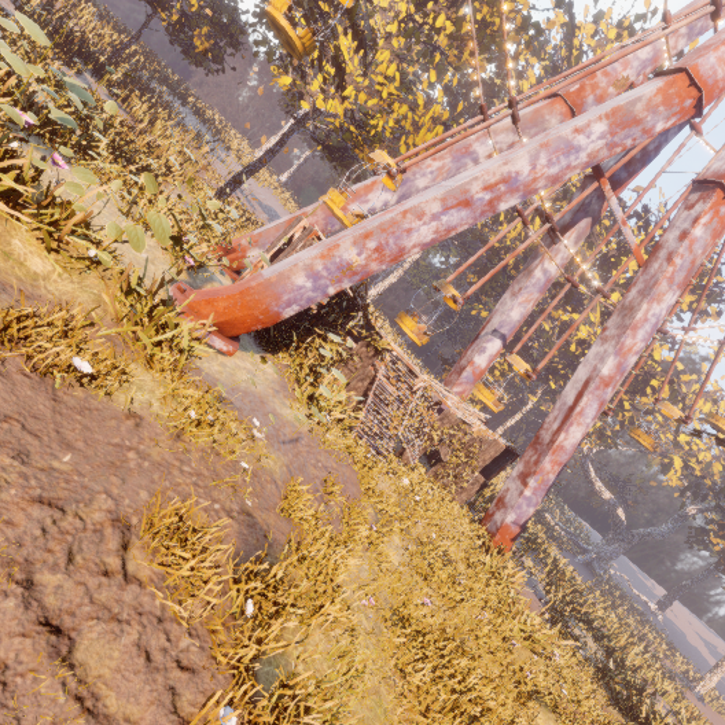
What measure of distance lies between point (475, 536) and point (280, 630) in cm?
1480

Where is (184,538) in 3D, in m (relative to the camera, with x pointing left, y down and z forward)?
(2.18, 2.17, 5.32)

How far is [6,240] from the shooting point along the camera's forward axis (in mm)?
7399

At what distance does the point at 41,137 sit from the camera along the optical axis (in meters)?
12.2

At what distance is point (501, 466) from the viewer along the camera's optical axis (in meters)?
21.0

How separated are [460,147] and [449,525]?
1562 cm

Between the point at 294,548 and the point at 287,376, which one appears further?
the point at 287,376

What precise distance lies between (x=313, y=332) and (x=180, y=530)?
10379 mm

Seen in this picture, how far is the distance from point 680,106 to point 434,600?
16.2 meters

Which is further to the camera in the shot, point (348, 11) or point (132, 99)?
point (132, 99)

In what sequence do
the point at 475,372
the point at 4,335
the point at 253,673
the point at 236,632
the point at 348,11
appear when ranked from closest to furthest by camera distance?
the point at 253,673 < the point at 236,632 < the point at 4,335 < the point at 348,11 < the point at 475,372

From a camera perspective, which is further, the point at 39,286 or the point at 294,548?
the point at 39,286

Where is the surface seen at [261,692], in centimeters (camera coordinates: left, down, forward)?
(107, 350, 456)

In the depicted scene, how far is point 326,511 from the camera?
943 centimetres

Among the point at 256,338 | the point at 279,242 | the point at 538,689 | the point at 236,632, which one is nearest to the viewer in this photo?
the point at 236,632

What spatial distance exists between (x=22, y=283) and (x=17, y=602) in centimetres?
573

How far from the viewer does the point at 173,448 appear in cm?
654

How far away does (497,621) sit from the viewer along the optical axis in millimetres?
12656

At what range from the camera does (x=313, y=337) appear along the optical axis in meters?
15.5

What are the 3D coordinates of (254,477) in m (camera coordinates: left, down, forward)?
(1.93, 2.06, 7.81)

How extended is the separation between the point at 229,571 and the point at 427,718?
16.2ft

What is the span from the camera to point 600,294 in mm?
19100

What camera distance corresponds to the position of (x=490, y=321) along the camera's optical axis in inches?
941
